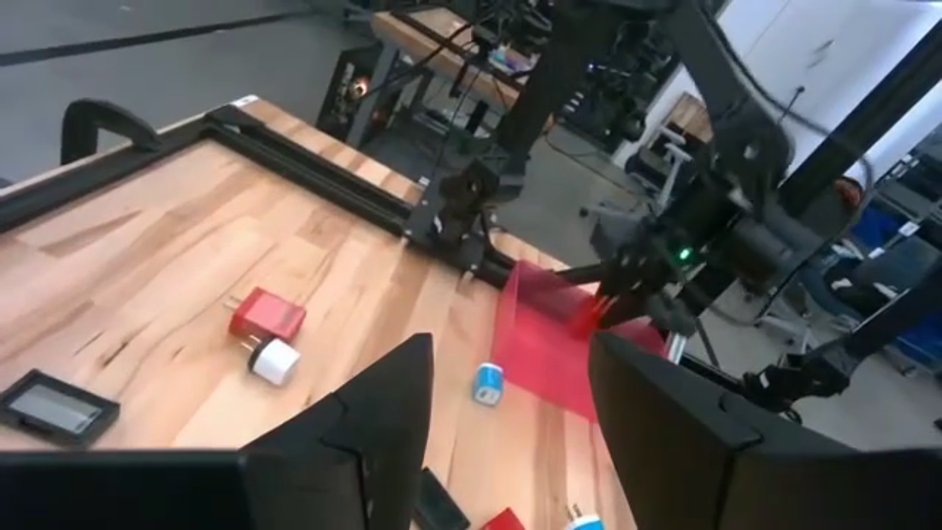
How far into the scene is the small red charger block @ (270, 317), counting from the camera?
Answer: 45.6 cm
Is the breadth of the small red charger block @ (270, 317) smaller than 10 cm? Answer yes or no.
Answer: Yes
